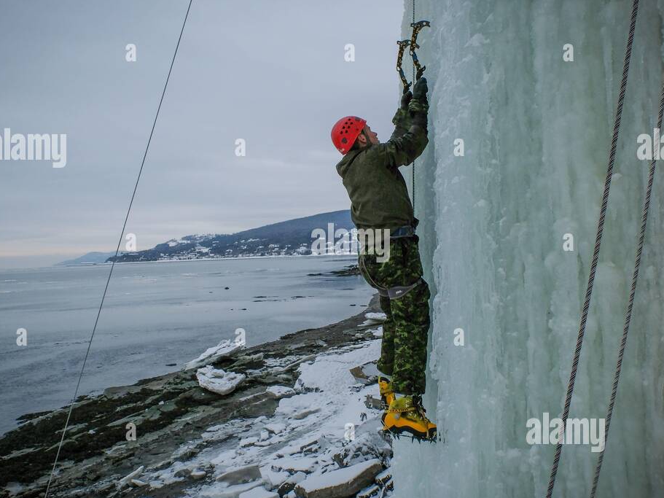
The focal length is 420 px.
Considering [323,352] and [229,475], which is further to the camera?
[323,352]

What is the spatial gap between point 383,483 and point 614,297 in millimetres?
3285

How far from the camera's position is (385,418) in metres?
2.85

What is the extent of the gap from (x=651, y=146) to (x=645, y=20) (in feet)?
2.20

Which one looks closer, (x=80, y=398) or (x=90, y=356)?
(x=80, y=398)

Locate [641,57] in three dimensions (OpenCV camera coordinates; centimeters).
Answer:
(167, -102, 225)

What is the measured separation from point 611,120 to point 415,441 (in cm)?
258

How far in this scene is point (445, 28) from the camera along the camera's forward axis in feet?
10.1

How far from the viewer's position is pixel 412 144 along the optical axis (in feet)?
9.44

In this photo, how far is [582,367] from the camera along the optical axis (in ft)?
7.54

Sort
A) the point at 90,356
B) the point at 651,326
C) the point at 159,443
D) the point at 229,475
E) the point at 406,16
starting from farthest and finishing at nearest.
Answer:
the point at 90,356
the point at 159,443
the point at 229,475
the point at 406,16
the point at 651,326

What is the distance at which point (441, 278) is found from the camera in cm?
298

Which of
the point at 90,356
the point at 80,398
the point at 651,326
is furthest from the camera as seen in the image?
the point at 90,356

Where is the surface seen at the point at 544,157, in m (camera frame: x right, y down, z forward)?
(1.29, -0.54, 2.52)

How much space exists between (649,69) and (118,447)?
8.63 meters

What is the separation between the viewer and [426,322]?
2943 millimetres

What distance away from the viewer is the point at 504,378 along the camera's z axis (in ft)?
8.38

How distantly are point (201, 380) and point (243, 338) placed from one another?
6011 mm

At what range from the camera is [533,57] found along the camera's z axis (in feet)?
8.63

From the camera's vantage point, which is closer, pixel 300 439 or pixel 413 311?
pixel 413 311

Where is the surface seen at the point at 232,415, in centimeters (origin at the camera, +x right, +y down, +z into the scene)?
(-187, 318, 781)

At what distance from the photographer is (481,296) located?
271cm

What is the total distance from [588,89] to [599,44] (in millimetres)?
256
